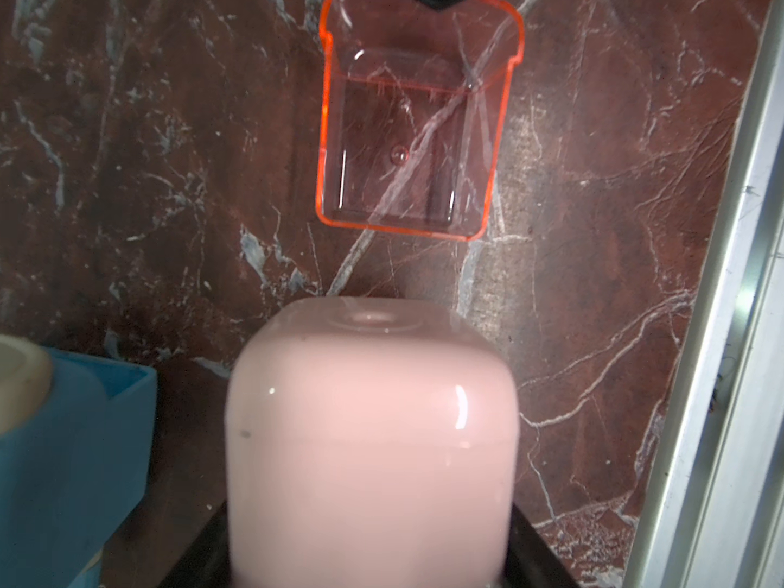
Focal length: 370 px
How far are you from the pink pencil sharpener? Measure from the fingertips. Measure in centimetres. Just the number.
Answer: 4.1
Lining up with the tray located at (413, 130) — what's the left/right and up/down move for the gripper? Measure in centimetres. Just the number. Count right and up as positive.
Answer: [+1.8, +7.4]
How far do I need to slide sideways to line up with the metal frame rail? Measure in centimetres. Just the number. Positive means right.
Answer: +16.0
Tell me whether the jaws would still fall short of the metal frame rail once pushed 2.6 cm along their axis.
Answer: yes
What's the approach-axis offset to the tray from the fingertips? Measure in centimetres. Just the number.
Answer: 7.9
